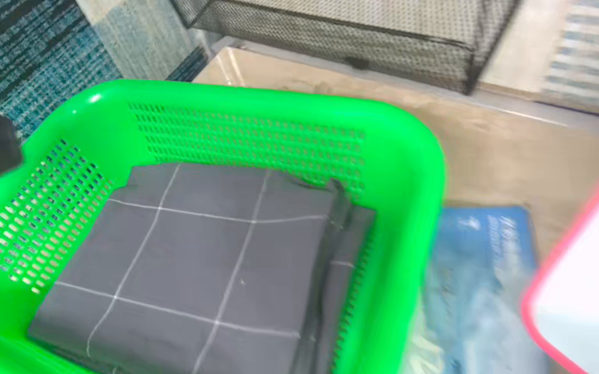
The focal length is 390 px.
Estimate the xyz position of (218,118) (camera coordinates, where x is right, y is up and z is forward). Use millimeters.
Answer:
(-75, 56, 363)

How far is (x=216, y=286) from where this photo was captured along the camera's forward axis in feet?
1.06

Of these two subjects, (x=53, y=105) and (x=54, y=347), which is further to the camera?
(x=53, y=105)

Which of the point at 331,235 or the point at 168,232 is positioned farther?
the point at 168,232

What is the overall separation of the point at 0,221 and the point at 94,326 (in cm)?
12.6

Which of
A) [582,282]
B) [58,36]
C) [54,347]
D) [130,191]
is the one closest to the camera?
[582,282]

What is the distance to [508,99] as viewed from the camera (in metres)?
0.42

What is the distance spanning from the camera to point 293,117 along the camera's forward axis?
1.079ft

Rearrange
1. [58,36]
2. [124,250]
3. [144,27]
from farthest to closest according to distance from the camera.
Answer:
[144,27]
[58,36]
[124,250]

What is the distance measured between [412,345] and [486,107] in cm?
25.9

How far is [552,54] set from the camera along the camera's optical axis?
1.293 ft

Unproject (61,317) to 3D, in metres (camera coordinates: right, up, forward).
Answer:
(-0.207, -0.106, 0.317)

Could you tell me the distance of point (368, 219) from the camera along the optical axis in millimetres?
336

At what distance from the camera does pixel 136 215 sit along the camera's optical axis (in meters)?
0.38

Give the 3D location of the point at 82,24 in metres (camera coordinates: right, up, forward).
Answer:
(-0.255, 0.173, 0.470)

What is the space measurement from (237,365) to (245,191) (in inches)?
6.13

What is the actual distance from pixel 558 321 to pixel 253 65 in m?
0.45

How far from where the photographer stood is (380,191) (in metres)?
0.33

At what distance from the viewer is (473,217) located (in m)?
0.32

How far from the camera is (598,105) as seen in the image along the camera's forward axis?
398 mm

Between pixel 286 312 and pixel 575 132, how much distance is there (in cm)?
31.4

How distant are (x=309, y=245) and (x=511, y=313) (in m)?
0.15
